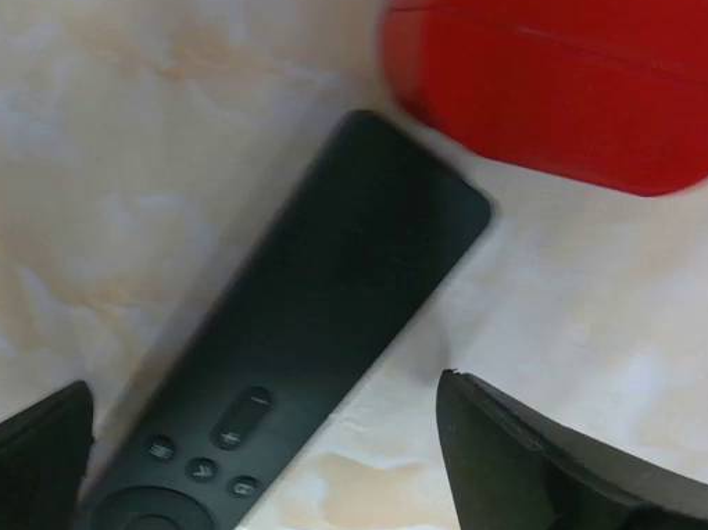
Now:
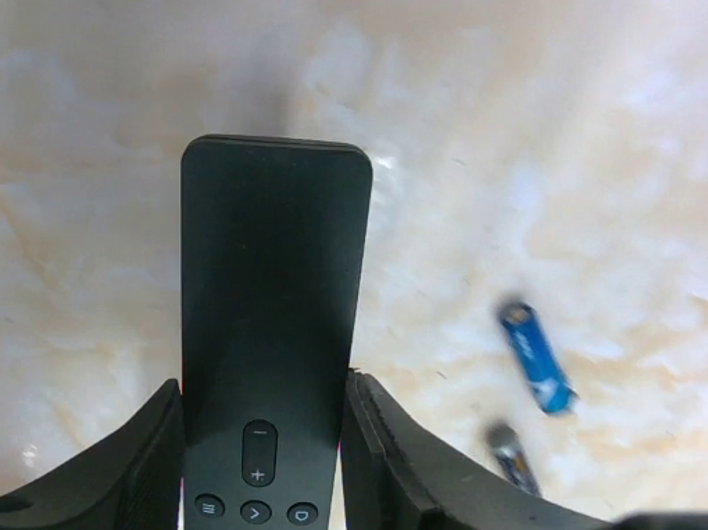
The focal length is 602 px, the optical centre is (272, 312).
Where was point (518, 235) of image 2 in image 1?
[622, 419]
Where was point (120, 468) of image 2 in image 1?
on the gripper
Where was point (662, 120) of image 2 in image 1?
out of view
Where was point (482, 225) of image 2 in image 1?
[586, 406]
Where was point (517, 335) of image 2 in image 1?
hidden
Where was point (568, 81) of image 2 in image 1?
[706, 283]
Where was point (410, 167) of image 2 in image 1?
[523, 343]
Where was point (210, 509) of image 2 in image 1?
moved
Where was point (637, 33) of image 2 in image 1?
out of view
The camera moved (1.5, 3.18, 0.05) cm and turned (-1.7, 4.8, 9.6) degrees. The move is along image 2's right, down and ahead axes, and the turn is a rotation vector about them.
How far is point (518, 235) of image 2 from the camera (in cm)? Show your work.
Same point in image 1: (622, 419)
Lens distortion: small
With the camera's turn undone = (622, 419) rotated by (1.7, -4.8, -9.6) degrees = (567, 344)
Disparity in y = 344 - 235 = 109 px
Pixels from centre = 344 - 312 = 32 px
Depth = (focal length * move down - pixels from centre * move ahead) / disparity = (602 * 3.18 - 32 * 0.05) / 109 = (1914.36 - 1.6) / 109 = 1912.76 / 109 = 17.5 cm
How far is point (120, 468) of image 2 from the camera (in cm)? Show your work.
Same point in image 1: it moves with the camera, so can't triangulate
Depth by eye ~ 9.0 cm
